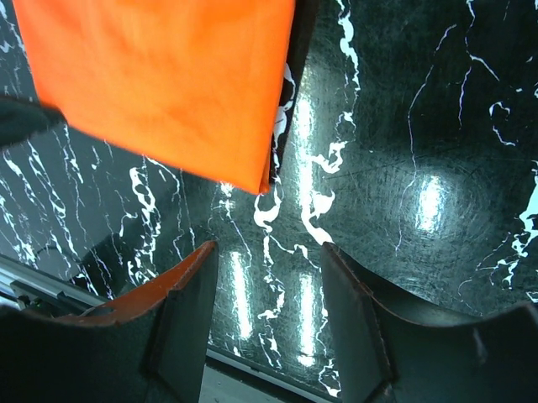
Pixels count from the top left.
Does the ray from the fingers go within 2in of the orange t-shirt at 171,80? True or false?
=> False.
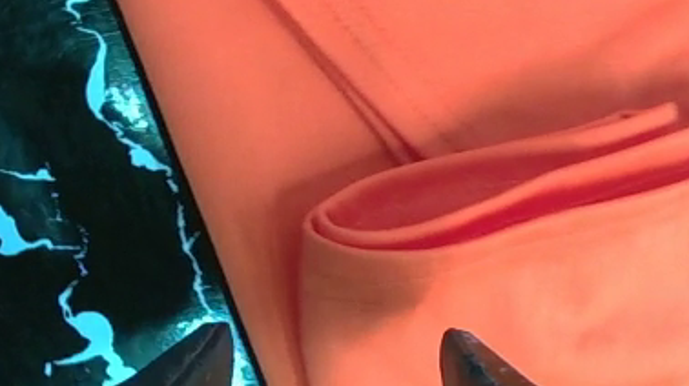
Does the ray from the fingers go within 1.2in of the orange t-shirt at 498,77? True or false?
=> False.
